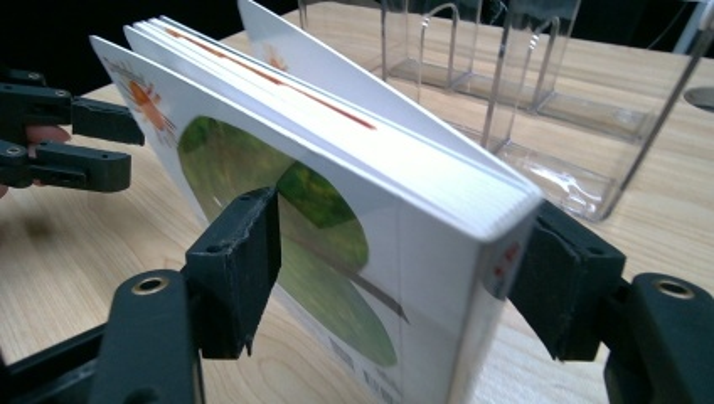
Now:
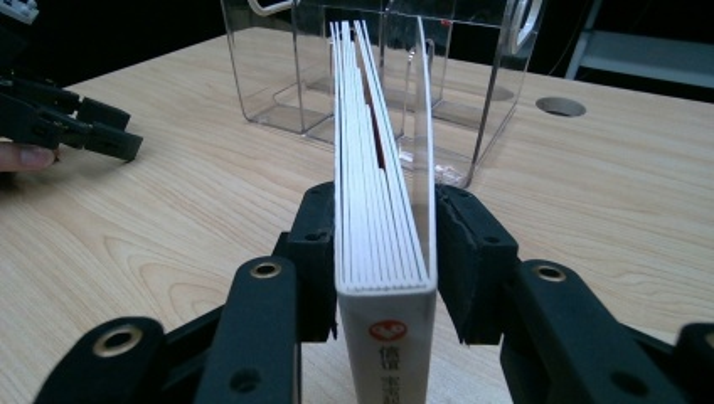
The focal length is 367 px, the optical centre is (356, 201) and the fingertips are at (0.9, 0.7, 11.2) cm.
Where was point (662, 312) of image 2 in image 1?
out of view
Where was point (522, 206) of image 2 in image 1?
[687, 251]
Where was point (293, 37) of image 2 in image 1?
[381, 16]
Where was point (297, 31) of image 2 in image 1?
[386, 8]
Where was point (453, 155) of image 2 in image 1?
[573, 169]
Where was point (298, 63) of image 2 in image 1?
[384, 45]
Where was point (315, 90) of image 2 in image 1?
[397, 78]
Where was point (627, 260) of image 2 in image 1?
out of view
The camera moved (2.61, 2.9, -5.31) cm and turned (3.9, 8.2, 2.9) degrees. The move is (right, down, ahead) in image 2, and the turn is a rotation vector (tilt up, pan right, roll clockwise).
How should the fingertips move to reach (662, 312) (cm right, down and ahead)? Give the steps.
Same point in image 1: out of view, so can't triangulate
Estimated depth ≈ 19.6 cm
Right of the camera ≈ 16.5 cm
Down from the camera ≈ 6.0 cm
From the fingertips = (right, down, depth) - fingertips = (16.5, 6.0, 19.6) - (0.9, 0.7, 11.2) = (15.6, 5.3, 8.4) cm
Would closing now pinch that exact spot? no
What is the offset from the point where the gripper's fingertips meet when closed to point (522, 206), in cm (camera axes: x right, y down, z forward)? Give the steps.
Same point in image 1: (687, 251)
Lens distortion: small
Without the rotation = (687, 251) rotated by (-3.9, -8.2, -2.9) degrees = (607, 256)
Disparity in x = 607 - 522 = 85 px
Pixels from centre = 607 - 356 = 251 px
Depth = (focal length · move right - pixels from centre · move ahead) / disparity = (367 · 2.61 - 251 · (-5.31)) / 85 = (957.87 - (-1332.81)) / 85 = 2290.68 / 85 = 26.9 cm
Right of the camera = (x - centre x) · depth / focal length = (522 - 356) · 26.9 / 367 = 12.2 cm
Down from the camera = (y - centre y) · depth / focal length = (206 - 201) · 26.9 / 367 = 0.4 cm
From the fingertips = (right, down, depth) - fingertips = (12.2, 0.4, 26.9) - (0.9, 0.7, 11.2) = (11.3, -0.3, 15.7) cm
Would closing now pinch that exact spot? no
